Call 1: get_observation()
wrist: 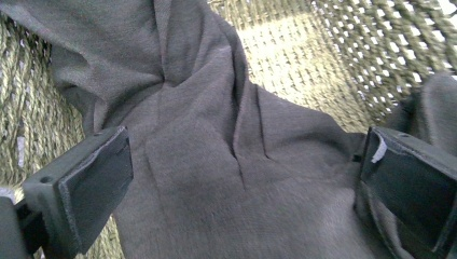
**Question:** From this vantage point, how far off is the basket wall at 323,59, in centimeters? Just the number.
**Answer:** 23.1

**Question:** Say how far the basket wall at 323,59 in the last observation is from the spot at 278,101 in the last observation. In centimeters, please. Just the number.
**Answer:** 8.7

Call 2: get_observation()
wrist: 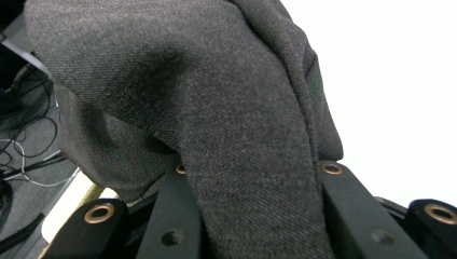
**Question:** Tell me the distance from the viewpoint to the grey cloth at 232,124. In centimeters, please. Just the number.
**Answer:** 6.3

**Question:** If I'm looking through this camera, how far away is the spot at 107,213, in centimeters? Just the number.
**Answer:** 6.6

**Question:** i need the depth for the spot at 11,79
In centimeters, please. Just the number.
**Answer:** 157.4

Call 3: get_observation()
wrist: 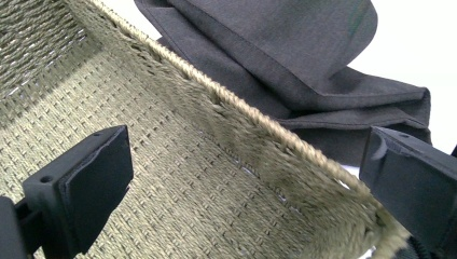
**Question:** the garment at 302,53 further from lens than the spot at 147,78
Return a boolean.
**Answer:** false

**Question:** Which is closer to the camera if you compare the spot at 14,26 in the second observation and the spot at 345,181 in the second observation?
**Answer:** spot at 345,181 in the second observation

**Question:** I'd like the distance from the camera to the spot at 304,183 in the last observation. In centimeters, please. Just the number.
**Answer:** 14.2

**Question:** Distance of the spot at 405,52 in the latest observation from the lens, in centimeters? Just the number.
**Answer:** 26.1

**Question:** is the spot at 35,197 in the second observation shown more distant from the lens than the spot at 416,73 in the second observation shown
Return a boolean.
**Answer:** true

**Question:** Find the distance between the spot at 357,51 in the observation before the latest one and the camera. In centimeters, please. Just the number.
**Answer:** 41.4

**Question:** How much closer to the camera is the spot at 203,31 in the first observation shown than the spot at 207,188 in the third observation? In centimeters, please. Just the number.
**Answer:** 4.9

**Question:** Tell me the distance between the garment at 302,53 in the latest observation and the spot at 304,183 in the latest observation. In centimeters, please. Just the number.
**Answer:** 8.8

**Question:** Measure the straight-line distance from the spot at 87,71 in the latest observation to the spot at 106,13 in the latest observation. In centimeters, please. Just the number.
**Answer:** 16.7

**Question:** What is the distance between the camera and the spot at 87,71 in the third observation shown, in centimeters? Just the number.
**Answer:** 30.1

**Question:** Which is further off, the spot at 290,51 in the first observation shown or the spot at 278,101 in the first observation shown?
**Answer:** spot at 290,51 in the first observation shown

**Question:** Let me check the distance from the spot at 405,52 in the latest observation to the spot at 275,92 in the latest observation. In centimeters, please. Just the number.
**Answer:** 20.1

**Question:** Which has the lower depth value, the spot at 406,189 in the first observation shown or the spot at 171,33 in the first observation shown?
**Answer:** spot at 406,189 in the first observation shown

